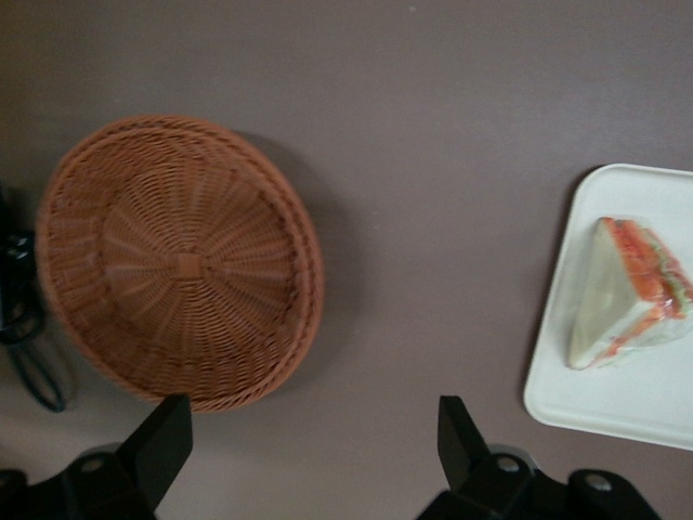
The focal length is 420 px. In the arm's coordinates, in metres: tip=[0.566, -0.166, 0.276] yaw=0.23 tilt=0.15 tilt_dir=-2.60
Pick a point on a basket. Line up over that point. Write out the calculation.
Basket: pixel (179, 261)
Going straight down, the gripper lands at: (374, 260)
Offset right in the picture ≈ -0.205 m
Offset up in the picture ≈ -0.002 m
Picture right, in the arm's axes = (cos(yaw), sin(yaw)) = (cos(0.23), sin(0.23)) = (0.974, 0.228)
Picture up, in the arm's axes = (-sin(yaw), cos(yaw)) = (-0.228, 0.974)
Move = offset right × picture right + offset up × picture up = -0.205 × (0.974, 0.228) + (-0.002) × (-0.228, 0.974) = (-0.199, -0.049) m
Target = tip + move = (0.566, -0.166) + (-0.199, -0.049) = (0.367, -0.215) m
Length of the move = √((-0.199)² + (-0.049)²) = 0.205 m
Already lined up (within 0.02 m)? 0.205 ≥ 0.02, so no
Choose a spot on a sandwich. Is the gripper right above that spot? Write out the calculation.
Sandwich: pixel (628, 294)
Going straight down, the gripper lands at: (374, 260)
Offset right in the picture ≈ 0.211 m
Offset up in the picture ≈ -0.010 m
Picture right, in the arm's axes = (cos(yaw), sin(yaw)) = (cos(0.23), sin(0.23)) = (0.974, 0.228)
Picture up, in the arm's axes = (-sin(yaw), cos(yaw)) = (-0.228, 0.974)
Move = offset right × picture right + offset up × picture up = 0.211 × (0.974, 0.228) + (-0.010) × (-0.228, 0.974) = (0.208, 0.038) m
Target = tip + move = (0.566, -0.166) + (0.208, 0.038) = (0.774, -0.128) m
Length of the move = √(0.208² + 0.038²) = 0.211 m
Lined up (within 0.02 m)? 0.211 ≥ 0.02, so no
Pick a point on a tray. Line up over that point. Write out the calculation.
Tray: pixel (639, 402)
Going straight down, the gripper lands at: (374, 260)
Offset right in the picture ≈ 0.270 m
Offset up in the picture ≈ -0.142 m
Picture right, in the arm's axes = (cos(yaw), sin(yaw)) = (cos(0.23), sin(0.23)) = (0.974, 0.228)
Picture up, in the arm's axes = (-sin(yaw), cos(yaw)) = (-0.228, 0.974)
Move = offset right × picture right + offset up × picture up = 0.270 × (0.974, 0.228) + (-0.142) × (-0.228, 0.974) = (0.295, -0.077) m
Target = tip + move = (0.566, -0.166) + (0.295, -0.077) = (0.861, -0.243) m
Length of the move = √(0.295² + (-0.077)²) = 0.305 m
Already lined up (within 0.02 m)? 0.305 ≥ 0.02, so no
